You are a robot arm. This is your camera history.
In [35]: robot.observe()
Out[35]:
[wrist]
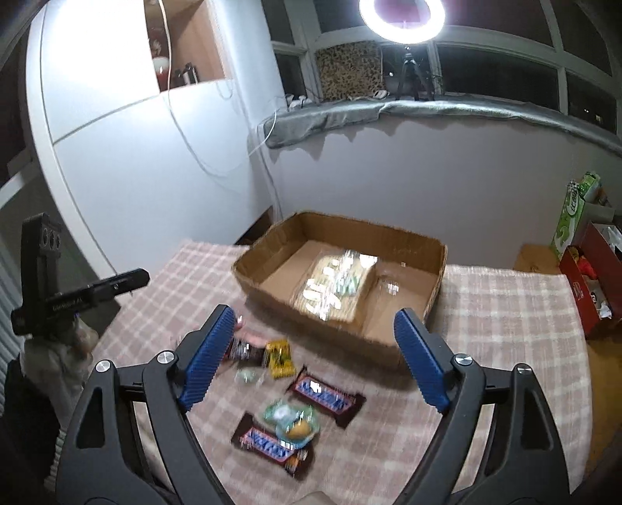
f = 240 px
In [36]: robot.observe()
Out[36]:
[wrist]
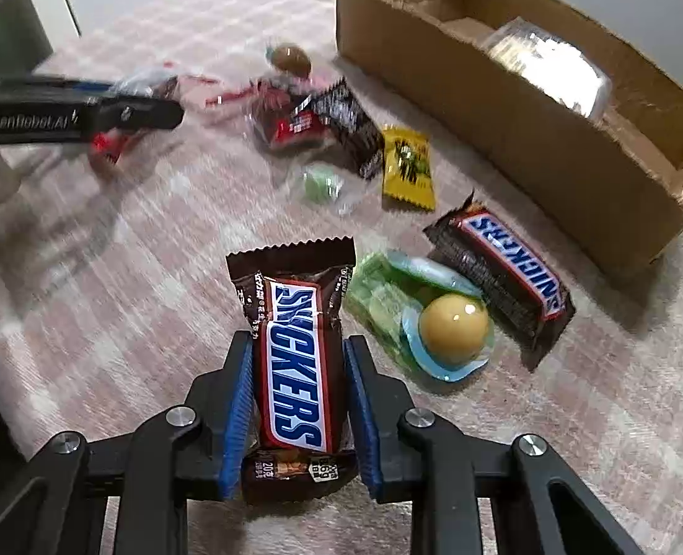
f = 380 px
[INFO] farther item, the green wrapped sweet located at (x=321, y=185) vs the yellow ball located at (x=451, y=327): the green wrapped sweet
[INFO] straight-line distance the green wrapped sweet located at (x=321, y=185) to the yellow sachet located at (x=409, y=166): 0.05m
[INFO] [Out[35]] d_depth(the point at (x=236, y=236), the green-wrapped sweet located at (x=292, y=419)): 0.60m
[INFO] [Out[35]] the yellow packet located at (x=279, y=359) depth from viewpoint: 0.26m
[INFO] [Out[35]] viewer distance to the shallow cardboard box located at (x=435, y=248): 0.29m
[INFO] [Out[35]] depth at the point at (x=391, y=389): 0.21m
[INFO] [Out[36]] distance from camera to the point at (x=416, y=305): 0.15m
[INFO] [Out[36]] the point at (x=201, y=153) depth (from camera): 0.19m
